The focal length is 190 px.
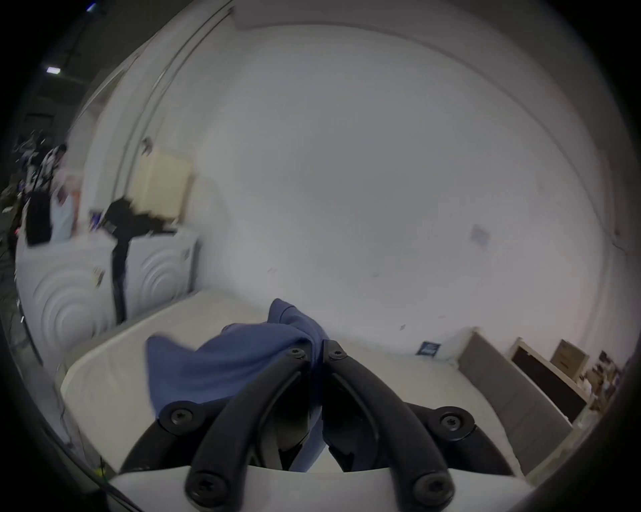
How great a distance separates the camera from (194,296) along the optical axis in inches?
40.12

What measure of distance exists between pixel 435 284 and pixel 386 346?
56.1cm

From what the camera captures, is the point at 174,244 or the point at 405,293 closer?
the point at 174,244

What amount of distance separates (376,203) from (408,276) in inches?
20.43

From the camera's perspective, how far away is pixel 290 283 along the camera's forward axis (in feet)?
4.096

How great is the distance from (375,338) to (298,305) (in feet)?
1.948

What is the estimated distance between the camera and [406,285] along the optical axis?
45.96 inches

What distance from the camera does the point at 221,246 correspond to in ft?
4.197

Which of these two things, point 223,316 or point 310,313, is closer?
point 223,316

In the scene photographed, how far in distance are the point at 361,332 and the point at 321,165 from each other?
1.148 meters

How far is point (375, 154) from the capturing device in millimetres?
1076

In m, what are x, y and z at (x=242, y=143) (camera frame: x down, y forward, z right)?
(-0.837, 1.163, -0.572)

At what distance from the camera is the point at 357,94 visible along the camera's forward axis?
3.322 feet

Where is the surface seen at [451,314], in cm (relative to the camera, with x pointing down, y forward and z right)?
(42.6, 115.3, 96.4)

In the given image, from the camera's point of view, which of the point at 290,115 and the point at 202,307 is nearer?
the point at 202,307

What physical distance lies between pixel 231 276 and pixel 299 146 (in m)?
1.034

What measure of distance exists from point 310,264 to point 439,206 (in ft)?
3.075

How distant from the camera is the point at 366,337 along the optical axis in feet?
4.057

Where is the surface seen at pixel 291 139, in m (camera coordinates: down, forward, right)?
(-0.796, 1.123, -0.200)

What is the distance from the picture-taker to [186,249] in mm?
1089

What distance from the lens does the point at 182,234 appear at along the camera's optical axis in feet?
3.332
